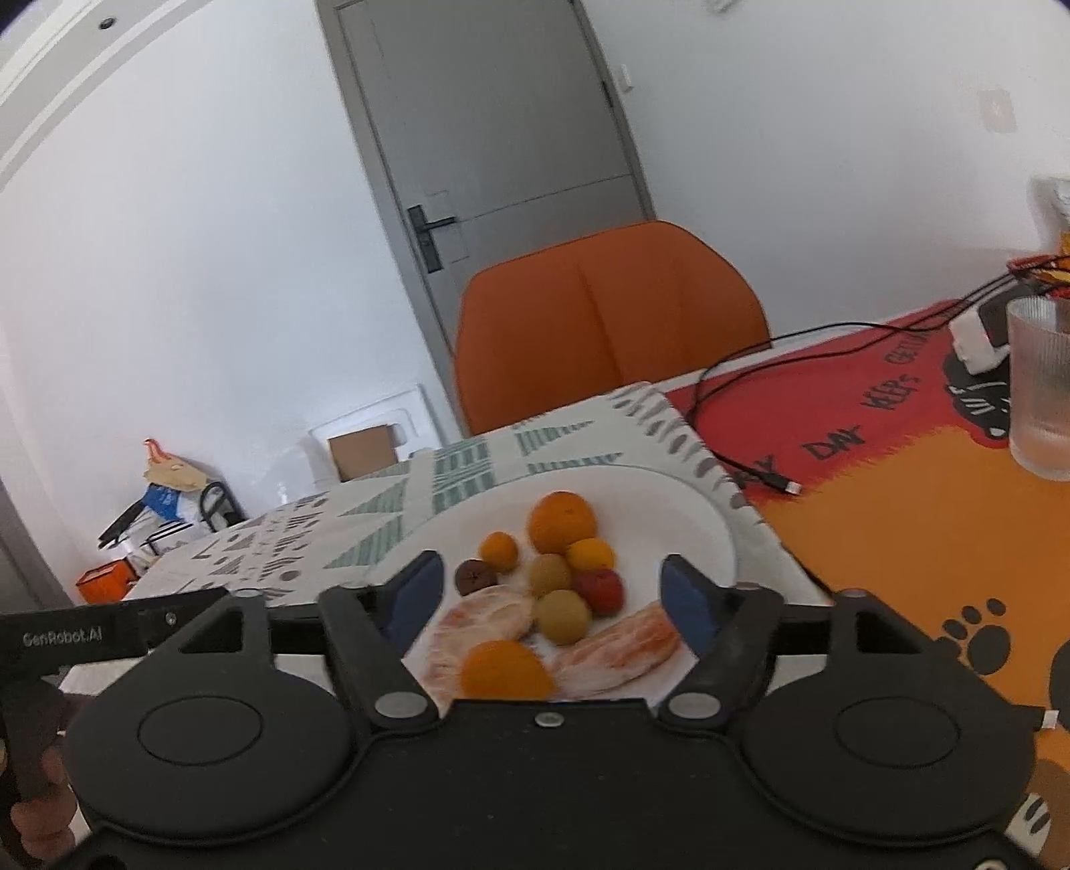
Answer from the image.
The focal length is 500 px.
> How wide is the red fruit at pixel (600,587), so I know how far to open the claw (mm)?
20 millimetres
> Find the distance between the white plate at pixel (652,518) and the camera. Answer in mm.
265 millimetres
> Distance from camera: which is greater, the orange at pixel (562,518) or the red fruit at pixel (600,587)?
the orange
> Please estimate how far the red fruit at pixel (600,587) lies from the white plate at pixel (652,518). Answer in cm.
5.4 centimetres
